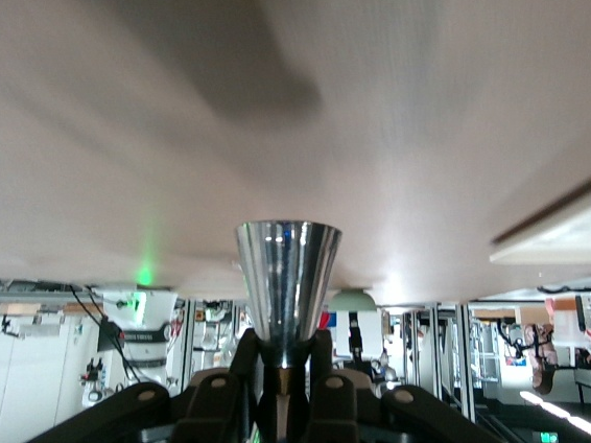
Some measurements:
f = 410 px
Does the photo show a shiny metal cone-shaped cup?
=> Yep
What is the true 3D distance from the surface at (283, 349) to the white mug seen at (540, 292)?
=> I can't answer that: there isn't a white mug in the photo.
